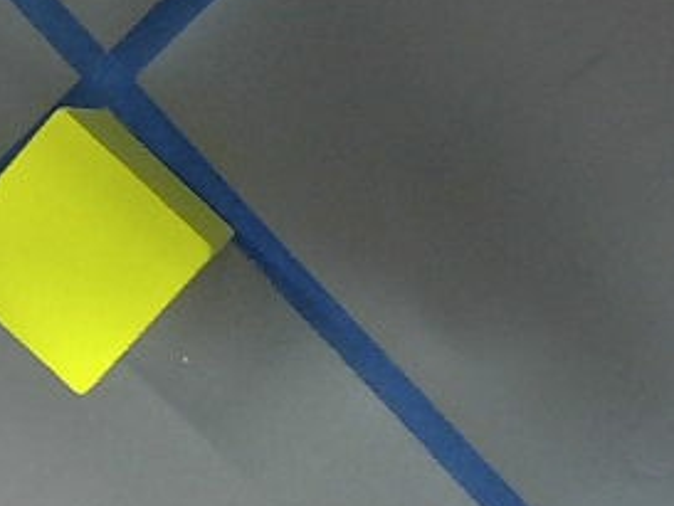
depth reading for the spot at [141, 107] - 317 mm
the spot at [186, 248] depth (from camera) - 268 mm
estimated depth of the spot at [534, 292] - 321 mm
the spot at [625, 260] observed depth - 320 mm
